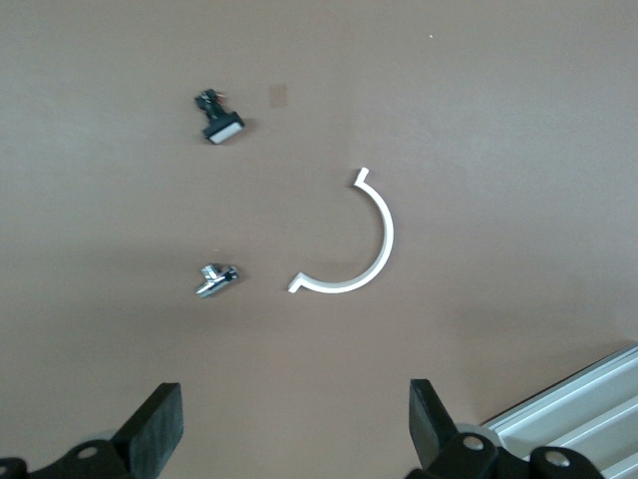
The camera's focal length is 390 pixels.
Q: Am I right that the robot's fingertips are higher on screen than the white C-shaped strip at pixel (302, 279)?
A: nope
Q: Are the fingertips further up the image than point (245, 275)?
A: nope
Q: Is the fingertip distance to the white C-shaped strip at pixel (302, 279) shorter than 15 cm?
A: nope
